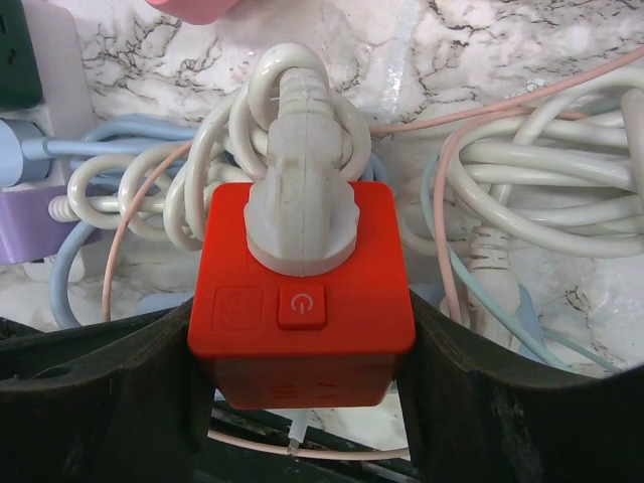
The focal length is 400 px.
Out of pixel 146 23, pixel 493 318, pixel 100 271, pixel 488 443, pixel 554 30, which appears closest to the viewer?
pixel 488 443

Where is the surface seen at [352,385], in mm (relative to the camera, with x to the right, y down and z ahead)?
(8, 41, 114)

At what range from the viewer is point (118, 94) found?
0.759 ft

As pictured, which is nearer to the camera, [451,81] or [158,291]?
[451,81]

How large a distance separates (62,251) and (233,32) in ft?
0.46

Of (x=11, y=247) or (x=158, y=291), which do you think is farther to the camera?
(x=158, y=291)

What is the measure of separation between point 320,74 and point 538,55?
0.345 ft

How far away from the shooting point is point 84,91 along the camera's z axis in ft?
0.76

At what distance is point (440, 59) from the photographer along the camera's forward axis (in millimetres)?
181

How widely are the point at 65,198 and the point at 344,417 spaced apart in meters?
0.20

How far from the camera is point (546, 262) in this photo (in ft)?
0.62

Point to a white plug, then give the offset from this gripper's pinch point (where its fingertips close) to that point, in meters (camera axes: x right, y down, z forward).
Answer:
[300,211], offset (0.000, -0.028, -0.049)

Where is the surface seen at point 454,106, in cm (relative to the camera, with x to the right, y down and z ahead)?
(6.1, -6.4, 18.4)

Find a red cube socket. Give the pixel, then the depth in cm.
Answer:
(302,301), 10.0 cm

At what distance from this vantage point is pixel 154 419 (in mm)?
83

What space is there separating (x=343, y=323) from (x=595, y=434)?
6.2 cm

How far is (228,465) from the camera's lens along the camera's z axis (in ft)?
0.92

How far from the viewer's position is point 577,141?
150 mm

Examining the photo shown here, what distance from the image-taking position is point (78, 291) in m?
0.28
